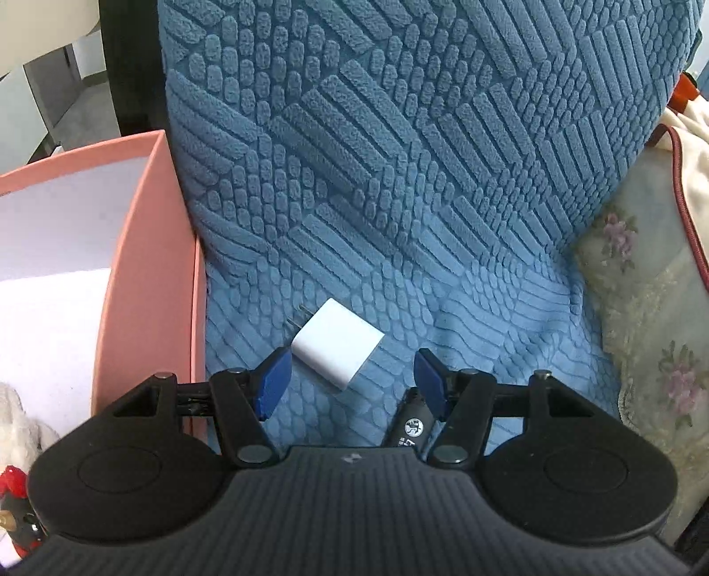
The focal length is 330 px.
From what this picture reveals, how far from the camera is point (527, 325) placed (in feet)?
0.847

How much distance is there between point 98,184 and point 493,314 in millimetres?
305

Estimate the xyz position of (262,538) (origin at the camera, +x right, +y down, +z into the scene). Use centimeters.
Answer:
(-1.4, 4.0, 3.9)

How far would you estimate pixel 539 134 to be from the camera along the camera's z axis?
0.189m

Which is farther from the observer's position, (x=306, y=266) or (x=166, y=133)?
(x=306, y=266)

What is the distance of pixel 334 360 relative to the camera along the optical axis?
19.7cm

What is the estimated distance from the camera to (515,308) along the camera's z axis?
0.266m

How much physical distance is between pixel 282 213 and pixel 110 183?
4.53 inches

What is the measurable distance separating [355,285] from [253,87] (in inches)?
5.94

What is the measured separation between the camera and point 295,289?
23.4 centimetres

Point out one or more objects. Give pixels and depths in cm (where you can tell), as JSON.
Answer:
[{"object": "blue textured cover", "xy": [399, 177], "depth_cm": 20.6}, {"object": "floral cushion", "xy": [643, 332]}, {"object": "pink box", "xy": [146, 275], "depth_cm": 12.6}, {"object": "white charger plug", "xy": [337, 344], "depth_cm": 20.0}]

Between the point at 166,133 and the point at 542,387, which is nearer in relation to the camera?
the point at 542,387

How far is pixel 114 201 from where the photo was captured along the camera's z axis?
169 millimetres

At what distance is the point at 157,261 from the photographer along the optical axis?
14.0 cm

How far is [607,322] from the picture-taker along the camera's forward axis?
0.257m

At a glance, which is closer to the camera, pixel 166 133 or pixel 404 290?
pixel 166 133

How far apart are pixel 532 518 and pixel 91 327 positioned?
284mm

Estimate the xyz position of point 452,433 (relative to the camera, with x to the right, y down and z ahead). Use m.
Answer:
(0.022, 0.035, 0.068)
